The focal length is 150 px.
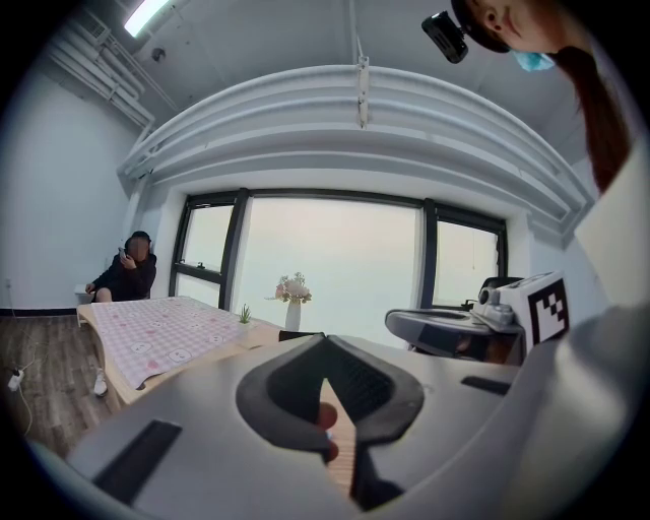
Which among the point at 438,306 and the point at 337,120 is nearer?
the point at 337,120

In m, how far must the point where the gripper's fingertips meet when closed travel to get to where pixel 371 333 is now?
1.213

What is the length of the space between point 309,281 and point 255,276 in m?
0.518

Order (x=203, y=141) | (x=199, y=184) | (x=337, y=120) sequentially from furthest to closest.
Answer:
(x=199, y=184) > (x=203, y=141) > (x=337, y=120)

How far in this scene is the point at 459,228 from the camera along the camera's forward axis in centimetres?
108.9

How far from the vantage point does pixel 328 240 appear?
1254mm

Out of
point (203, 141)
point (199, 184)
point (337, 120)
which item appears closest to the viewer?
point (337, 120)

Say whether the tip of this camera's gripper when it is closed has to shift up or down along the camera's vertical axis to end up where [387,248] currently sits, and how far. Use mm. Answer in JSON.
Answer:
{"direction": "up", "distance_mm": 149}

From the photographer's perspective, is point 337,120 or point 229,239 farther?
point 229,239

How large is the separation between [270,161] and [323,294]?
3.709 ft

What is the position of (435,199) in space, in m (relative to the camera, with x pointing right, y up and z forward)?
(0.917, 0.509, 1.080)

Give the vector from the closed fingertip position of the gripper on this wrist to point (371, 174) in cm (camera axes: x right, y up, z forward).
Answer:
(30.2, 64.0, 83.3)

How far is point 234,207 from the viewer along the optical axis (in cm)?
132.7

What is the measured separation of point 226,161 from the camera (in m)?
1.121

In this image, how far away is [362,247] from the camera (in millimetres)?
1212

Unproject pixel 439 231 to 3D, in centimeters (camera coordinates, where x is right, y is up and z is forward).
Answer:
(95.8, 24.6, 111.3)

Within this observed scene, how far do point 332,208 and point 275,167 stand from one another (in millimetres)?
566

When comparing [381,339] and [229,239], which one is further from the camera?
[229,239]

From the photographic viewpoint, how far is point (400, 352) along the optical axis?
7.5cm

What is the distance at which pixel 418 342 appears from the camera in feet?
0.402

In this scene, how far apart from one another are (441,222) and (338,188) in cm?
92.8

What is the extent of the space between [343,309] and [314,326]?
0.285m

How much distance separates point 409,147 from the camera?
0.875m

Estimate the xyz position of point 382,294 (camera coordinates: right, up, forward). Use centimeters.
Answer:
(44.8, -26.8, 115.7)

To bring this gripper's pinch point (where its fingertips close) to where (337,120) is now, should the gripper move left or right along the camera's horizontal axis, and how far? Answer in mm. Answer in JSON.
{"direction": "right", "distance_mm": 65}

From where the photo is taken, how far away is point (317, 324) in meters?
1.202

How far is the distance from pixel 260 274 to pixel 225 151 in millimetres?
1198
